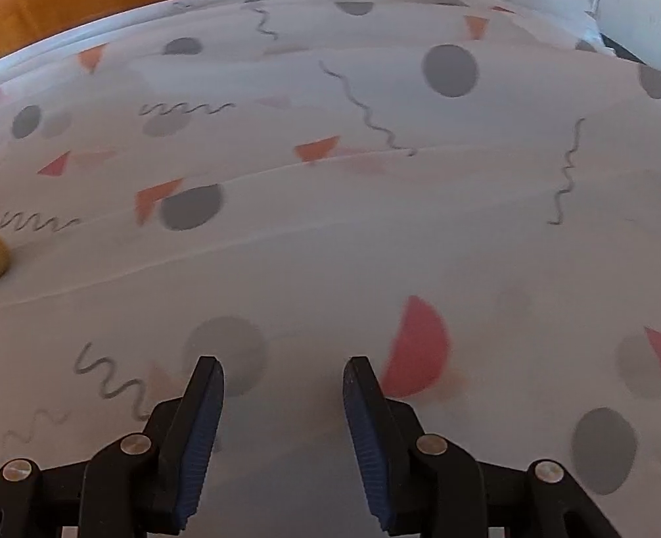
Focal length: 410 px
**Question:** Distance of pixel (505, 399) from camera < 24 cm?
[A] No [B] Yes
**Answer:** [B]

**Question:** Give me the range from the camera to pixel (140, 131).
[A] 73.2 cm [B] 40.1 cm [C] 12.0 cm [D] 22.0 cm
**Answer:** [D]

**Question:** Let me know the depth of pixel (69, 143).
[A] 21.9 cm [B] 39.6 cm
**Answer:** [A]

**Question:** Which is closer: pixel (547, 200), pixel (459, 325)?
[A] pixel (547, 200) [B] pixel (459, 325)
**Answer:** [B]

**Question:** Tell me the distance from the camera to pixel (378, 394).
[A] 2.6 cm [B] 1.4 cm [C] 9.5 cm [D] 5.0 cm
**Answer:** [C]

